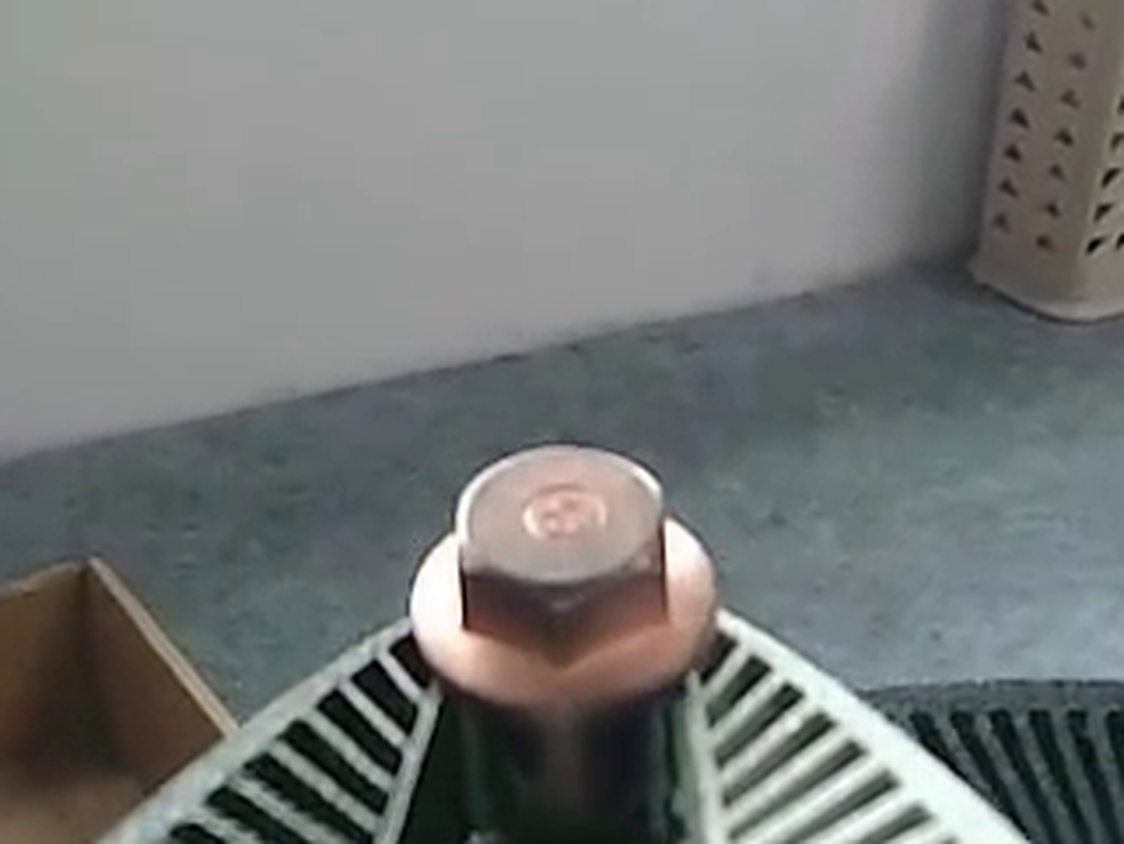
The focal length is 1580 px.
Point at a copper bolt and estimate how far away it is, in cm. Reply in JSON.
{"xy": [565, 600], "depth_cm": 11.3}
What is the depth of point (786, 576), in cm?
49.6
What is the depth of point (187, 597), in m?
0.463
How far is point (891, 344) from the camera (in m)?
0.652
